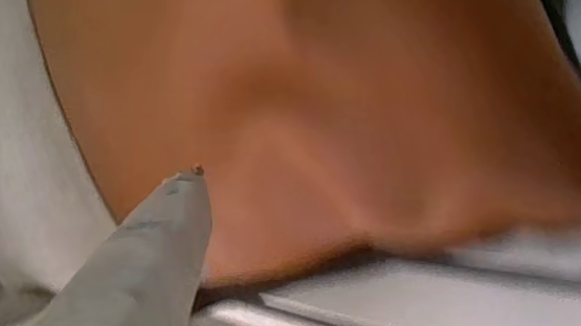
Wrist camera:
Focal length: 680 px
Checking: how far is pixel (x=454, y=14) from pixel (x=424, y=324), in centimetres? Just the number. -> 18.5
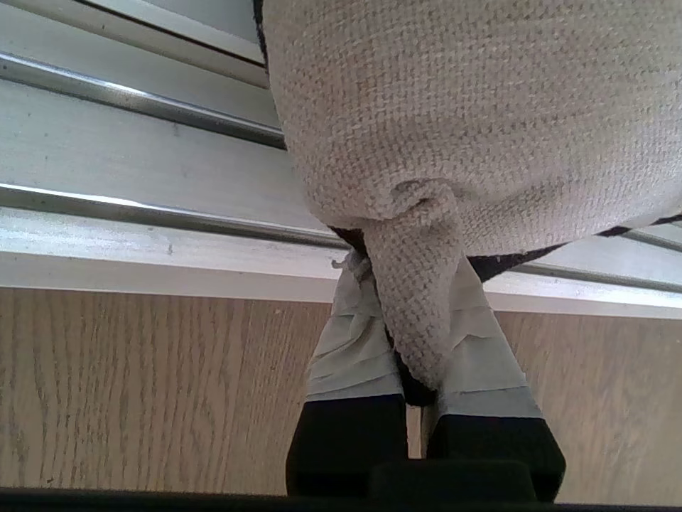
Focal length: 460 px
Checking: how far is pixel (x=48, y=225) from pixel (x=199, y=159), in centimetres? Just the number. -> 6.3
